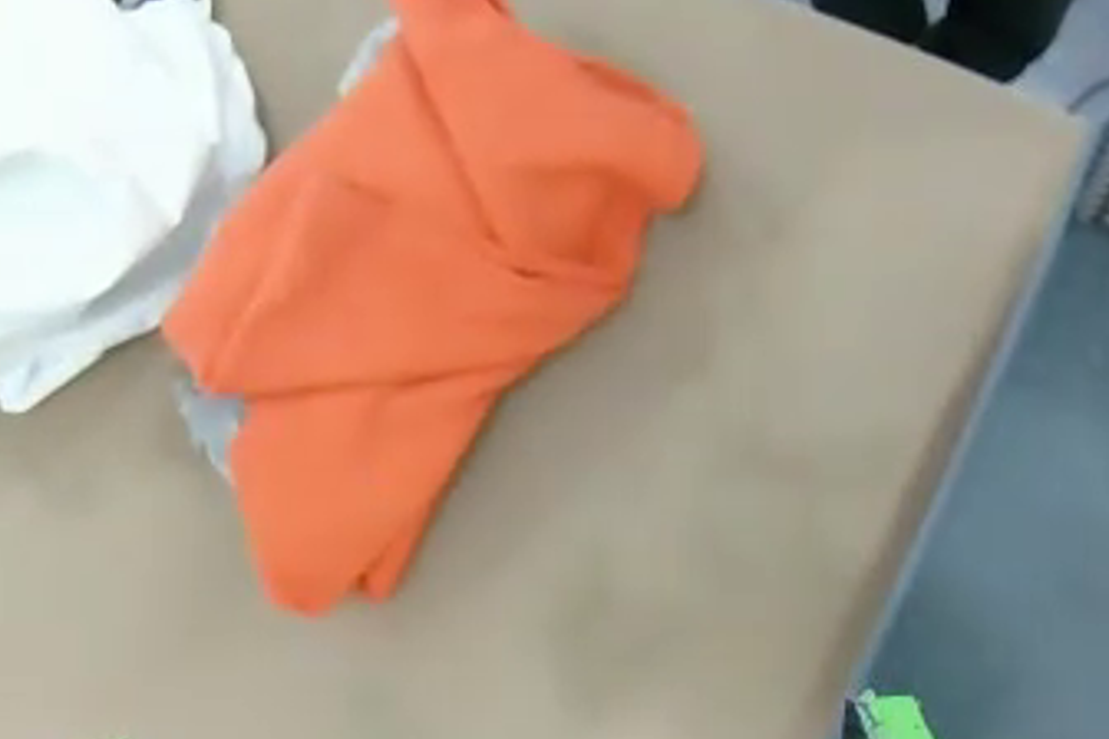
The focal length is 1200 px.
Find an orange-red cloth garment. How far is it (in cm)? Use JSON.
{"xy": [457, 222], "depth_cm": 53.1}
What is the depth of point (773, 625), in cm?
55.6
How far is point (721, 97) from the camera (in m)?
0.594
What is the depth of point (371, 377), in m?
0.531
